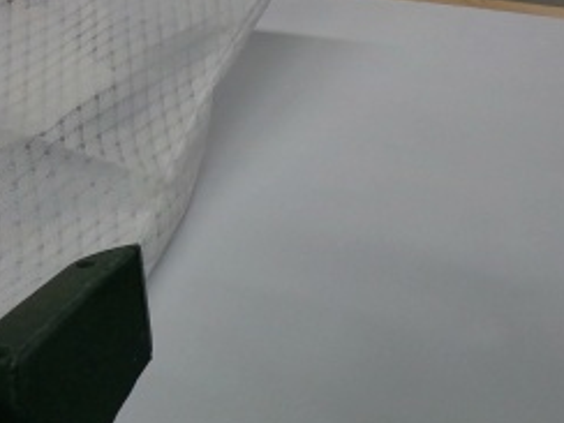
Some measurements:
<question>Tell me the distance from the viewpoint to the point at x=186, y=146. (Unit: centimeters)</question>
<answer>20.4 centimeters</answer>
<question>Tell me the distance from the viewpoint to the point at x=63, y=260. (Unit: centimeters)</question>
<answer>18.5 centimeters</answer>
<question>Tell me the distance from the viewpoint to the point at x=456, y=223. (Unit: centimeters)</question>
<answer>18.5 centimeters</answer>
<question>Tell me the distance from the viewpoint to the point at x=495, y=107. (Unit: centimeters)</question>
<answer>24.2 centimeters</answer>
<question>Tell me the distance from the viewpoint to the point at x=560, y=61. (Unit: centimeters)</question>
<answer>27.5 centimeters</answer>
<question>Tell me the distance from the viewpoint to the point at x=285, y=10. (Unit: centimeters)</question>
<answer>33.7 centimeters</answer>
